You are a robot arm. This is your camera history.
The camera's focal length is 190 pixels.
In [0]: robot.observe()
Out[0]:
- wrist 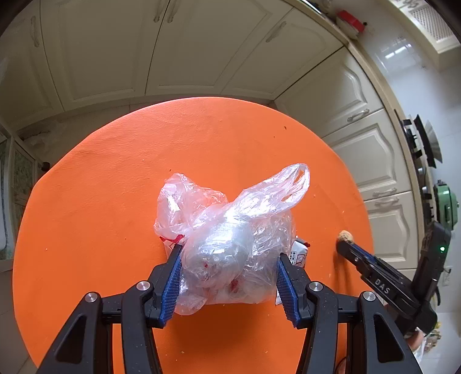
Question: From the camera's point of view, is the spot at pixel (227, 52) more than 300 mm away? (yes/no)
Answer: Yes

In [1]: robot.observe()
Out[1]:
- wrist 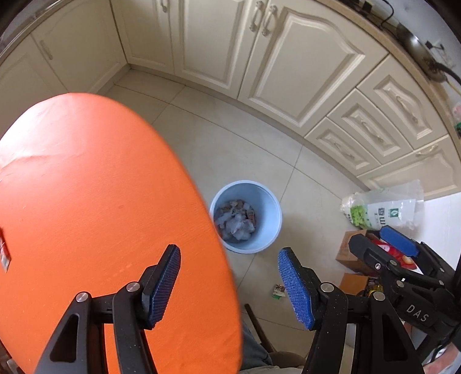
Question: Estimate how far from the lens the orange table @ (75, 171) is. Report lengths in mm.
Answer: 170

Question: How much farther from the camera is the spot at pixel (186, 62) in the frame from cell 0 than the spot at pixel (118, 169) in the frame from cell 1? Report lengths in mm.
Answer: 526

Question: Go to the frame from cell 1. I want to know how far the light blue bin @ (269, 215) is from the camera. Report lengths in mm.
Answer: 739

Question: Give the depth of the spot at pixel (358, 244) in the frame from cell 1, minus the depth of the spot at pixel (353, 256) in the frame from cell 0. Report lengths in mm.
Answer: -101

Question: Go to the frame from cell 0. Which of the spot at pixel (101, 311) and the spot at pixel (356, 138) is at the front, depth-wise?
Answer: spot at pixel (101, 311)

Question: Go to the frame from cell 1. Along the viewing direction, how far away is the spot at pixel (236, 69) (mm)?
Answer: 760

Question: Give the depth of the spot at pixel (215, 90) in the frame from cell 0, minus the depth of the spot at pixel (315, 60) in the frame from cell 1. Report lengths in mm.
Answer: 475

